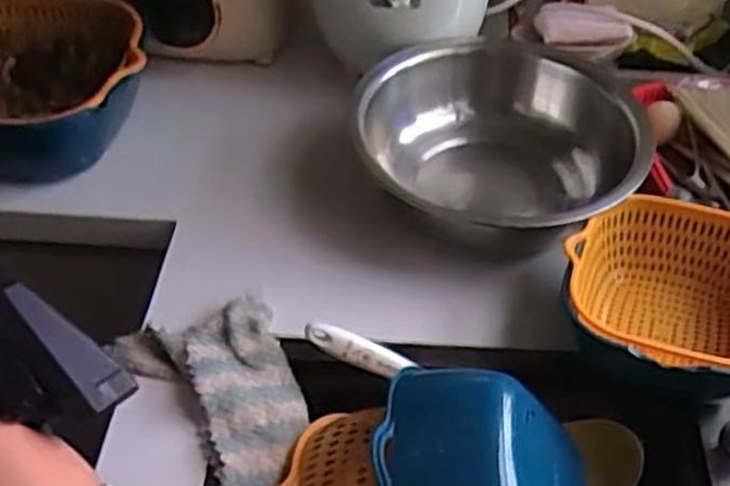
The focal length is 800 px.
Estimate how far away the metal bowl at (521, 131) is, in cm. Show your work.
Edges: (354, 138), (654, 140)
Real size ≈ 30.0 cm
Size in the image = √((654 − 354)² + (140 − 138)²) = 300 px
Distance from the camera = focal length × real size ÷ size in the image = 800 × 30.0 ÷ 300 = 80.0 cm
